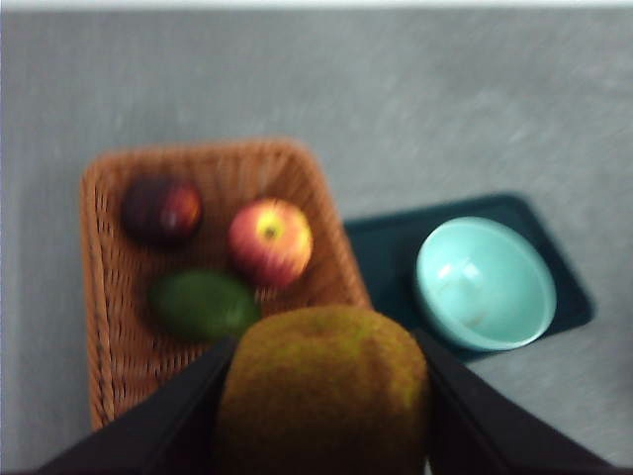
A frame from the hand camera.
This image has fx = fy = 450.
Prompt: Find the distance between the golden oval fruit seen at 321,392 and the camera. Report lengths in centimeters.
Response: 8.8 cm

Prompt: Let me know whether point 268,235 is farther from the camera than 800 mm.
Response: no

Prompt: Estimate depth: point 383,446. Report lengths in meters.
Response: 0.086 m

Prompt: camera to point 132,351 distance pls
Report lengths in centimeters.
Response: 32.6 cm

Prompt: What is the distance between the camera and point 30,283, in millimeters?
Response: 366 mm

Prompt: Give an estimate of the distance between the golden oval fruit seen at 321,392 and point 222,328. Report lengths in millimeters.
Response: 249 mm

